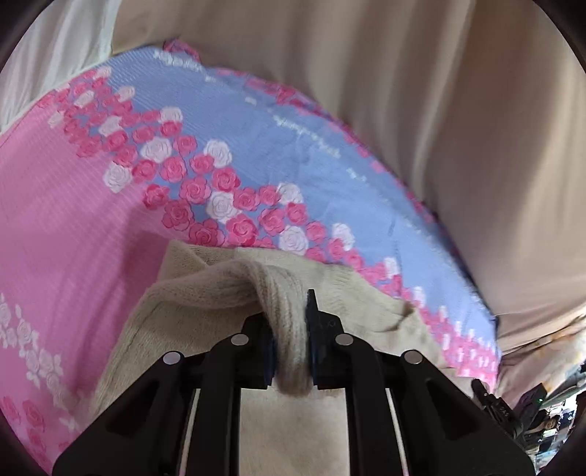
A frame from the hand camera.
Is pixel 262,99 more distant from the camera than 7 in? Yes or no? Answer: Yes.
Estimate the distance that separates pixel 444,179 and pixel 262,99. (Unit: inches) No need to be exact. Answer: Roughly 15 in.
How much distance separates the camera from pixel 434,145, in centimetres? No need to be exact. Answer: Roughly 33 cm.
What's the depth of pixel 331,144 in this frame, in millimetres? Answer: Roughly 378 mm.
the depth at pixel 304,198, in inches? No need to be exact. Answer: Roughly 11 in.
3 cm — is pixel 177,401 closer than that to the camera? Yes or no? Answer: No.
